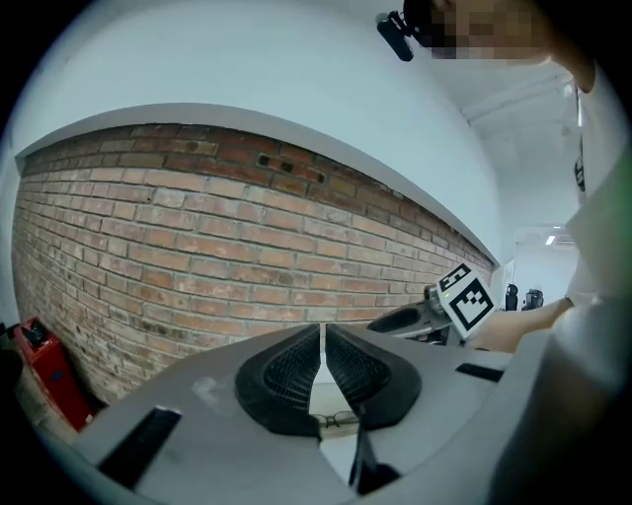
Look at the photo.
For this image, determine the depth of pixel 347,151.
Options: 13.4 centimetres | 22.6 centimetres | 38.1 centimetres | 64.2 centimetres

38.1 centimetres

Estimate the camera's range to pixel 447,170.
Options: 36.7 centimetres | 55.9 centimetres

55.9 centimetres

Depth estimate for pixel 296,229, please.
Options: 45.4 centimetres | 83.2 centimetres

45.4 centimetres

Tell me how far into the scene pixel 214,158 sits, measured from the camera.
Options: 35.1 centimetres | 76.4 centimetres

35.1 centimetres

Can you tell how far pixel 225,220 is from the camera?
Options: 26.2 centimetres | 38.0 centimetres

38.0 centimetres

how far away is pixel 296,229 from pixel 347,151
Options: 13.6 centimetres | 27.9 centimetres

27.9 centimetres

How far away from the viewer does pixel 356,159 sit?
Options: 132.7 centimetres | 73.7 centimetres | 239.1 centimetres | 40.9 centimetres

40.9 centimetres

